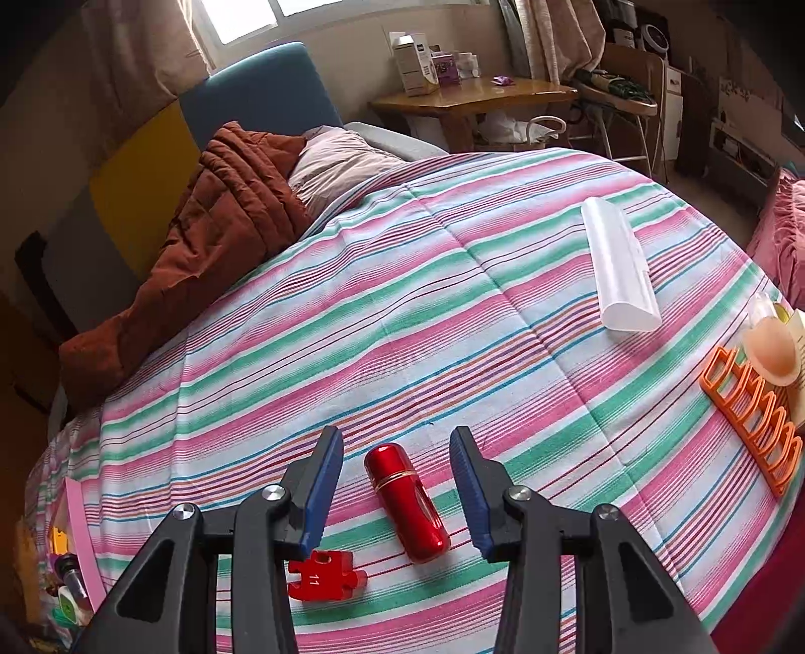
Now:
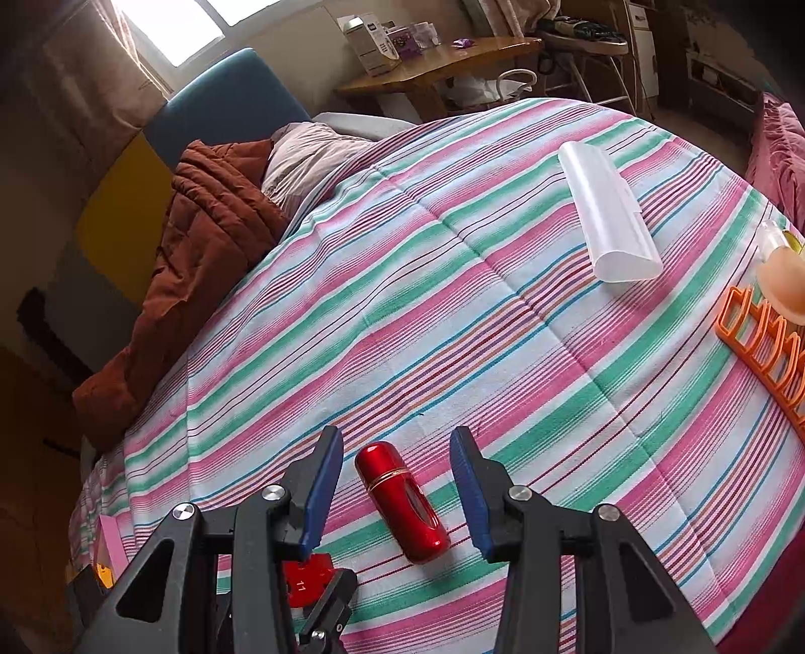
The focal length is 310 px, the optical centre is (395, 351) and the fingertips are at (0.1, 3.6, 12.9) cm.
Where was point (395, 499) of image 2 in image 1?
[403, 498]
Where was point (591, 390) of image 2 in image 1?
[588, 420]
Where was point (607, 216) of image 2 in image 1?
[618, 270]
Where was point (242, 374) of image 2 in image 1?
[247, 360]
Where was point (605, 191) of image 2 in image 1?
[619, 247]
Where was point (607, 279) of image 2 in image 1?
[611, 326]
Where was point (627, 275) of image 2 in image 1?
[628, 325]
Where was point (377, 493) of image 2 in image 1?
[385, 491]
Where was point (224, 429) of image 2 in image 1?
[219, 411]
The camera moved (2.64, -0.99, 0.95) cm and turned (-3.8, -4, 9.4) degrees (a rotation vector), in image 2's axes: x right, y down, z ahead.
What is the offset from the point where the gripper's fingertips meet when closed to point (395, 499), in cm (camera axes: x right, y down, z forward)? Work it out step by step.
Match in image 1: (403, 498)
Lens distortion: small
With the camera's turn undone = (403, 498) rotated by (3.8, 4, -9.4) degrees = (446, 470)
Parallax in x = 446 - 395 = 51 px
Pixels from centre = 446 - 395 = 51 px
Depth = (focal length × move right - pixels from centre × move ahead) / parallax = (310 × 2.64 - 51 × 0.95) / 51 = (818.4 - 48.45) / 51 = 769.95 / 51 = 15.1 cm
Right of the camera ≈ 0.0 cm
Down from the camera ≈ 7.9 cm
Offset = (right, down, depth) - fingertips = (0.0, 7.9, 15.1) - (0.1, 3.6, 12.9) = (-0.1, 4.3, 2.2) cm
Between the fingers? no
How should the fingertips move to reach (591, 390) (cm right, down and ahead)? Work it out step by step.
Match in image 1: (588, 420)
Lens distortion: too large to triangulate
Depth ≈ 14.3 cm
Right of the camera ≈ 10.7 cm
Down from the camera ≈ 2.1 cm
Offset = (right, down, depth) - fingertips = (10.7, 2.1, 14.3) - (0.1, 3.6, 12.9) = (10.6, -1.5, 1.4) cm
Between the fingers? no
